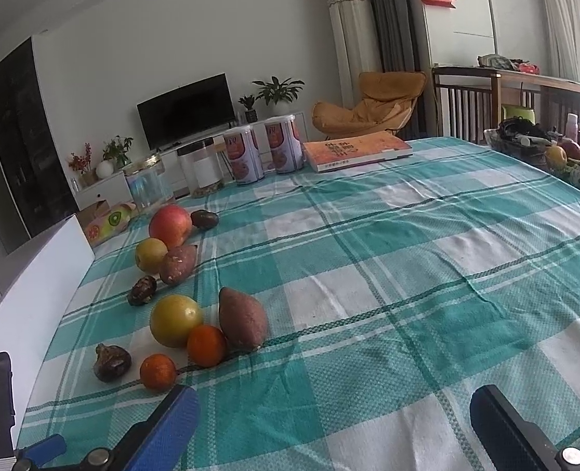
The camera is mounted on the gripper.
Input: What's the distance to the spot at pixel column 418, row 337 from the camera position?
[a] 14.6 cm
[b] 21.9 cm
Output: [b] 21.9 cm
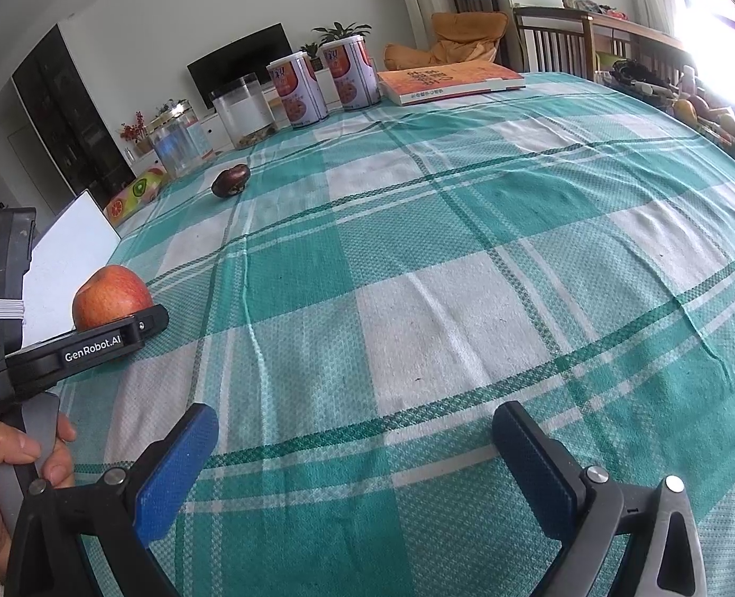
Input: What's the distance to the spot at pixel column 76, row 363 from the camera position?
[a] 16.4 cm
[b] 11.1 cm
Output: [b] 11.1 cm
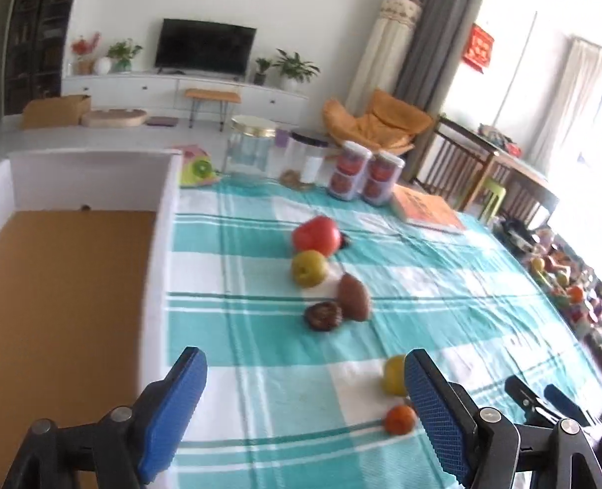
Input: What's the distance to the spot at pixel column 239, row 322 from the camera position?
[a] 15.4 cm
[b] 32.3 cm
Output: [b] 32.3 cm
